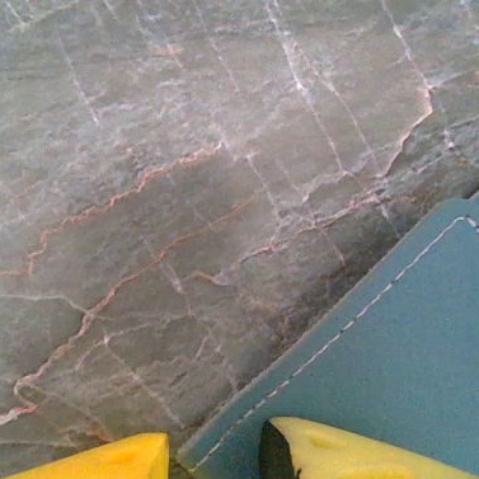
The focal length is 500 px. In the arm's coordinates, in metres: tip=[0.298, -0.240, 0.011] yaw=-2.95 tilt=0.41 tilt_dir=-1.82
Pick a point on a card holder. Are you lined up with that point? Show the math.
Card holder: pixel (450, 370)
Where the gripper would land: (221, 440)
Offset right in the picture ≈ 0.039 m
Offset up in the picture ≈ 0.014 m
Picture right, in the arm's axes = (cos(yaw), sin(yaw)) = (cos(-2.95), sin(-2.95)) = (-0.982, -0.190)
Picture up, in the arm's axes = (-sin(yaw), cos(yaw)) = (0.190, -0.982)
Move = offset right · picture right + offset up · picture up = 0.039 · (-0.982, -0.190) + 0.014 · (0.190, -0.982) = (-0.036, -0.021) m
Goal = tip + move = (0.298, -0.240) + (-0.036, -0.021) = (0.262, -0.261) m
Distance to move = √((-0.036)² + (-0.021)²) = 0.042 m
Lined up (within 0.02 m)? 0.042 ≥ 0.02, so no
